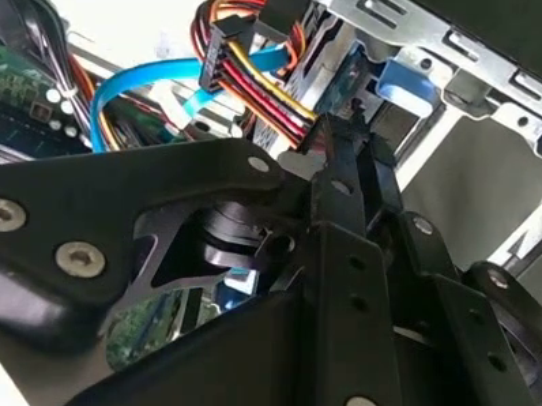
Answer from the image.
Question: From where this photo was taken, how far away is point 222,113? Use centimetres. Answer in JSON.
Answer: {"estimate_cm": 32.6}

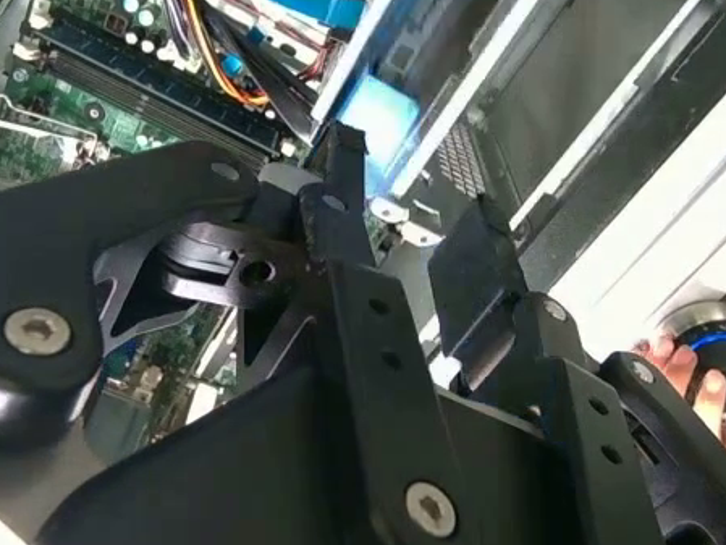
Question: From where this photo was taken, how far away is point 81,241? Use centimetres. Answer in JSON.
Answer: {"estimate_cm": 7.9}

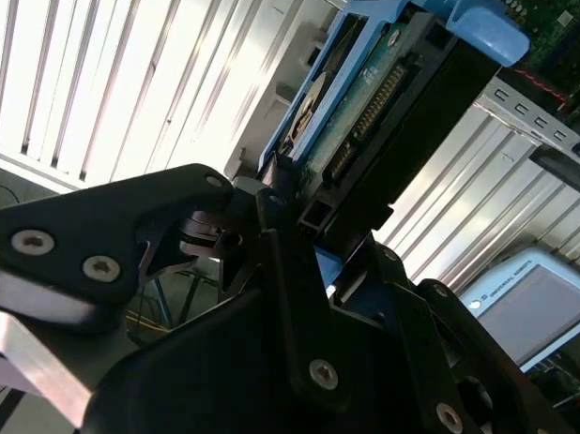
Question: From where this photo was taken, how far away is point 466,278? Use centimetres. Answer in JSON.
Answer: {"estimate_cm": 60.6}

